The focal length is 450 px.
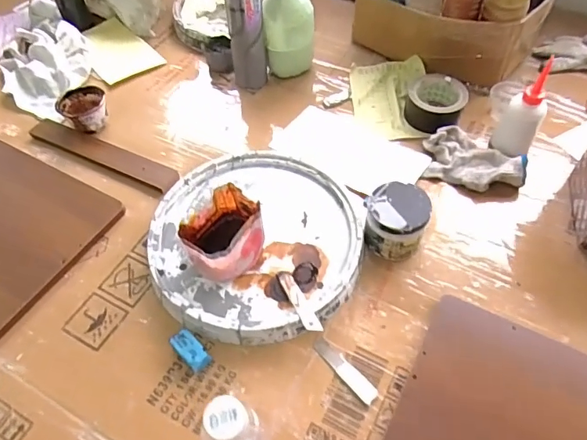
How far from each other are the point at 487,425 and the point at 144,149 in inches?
24.81

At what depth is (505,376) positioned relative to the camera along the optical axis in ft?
1.764

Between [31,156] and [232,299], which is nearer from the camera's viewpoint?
[232,299]

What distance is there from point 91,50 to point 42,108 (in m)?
0.165

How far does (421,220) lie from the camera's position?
58.3 centimetres

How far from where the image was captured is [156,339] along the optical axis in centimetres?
57.2

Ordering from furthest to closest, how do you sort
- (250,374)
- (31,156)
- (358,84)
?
(358,84) > (31,156) > (250,374)

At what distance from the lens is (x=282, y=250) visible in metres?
0.621

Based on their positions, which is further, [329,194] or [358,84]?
[358,84]

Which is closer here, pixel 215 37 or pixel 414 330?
pixel 414 330

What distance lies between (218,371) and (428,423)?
249 mm

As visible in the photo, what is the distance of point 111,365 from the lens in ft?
1.834

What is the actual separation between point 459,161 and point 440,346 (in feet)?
0.999

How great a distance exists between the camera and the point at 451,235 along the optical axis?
2.182ft

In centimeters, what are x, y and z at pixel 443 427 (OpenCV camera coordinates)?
(16.8, 23.2, 50.8)

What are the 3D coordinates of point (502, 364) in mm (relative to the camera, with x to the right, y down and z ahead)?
(250, 173, 543)

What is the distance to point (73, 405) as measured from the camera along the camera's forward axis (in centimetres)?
53.5

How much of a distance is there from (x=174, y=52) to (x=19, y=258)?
48.5 centimetres

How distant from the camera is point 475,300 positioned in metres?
0.589

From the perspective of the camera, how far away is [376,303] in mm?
596

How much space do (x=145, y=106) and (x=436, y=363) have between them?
642 mm

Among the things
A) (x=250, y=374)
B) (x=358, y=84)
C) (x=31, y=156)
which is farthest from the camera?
(x=358, y=84)

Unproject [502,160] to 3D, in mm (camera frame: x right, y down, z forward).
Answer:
(325, -93, 706)
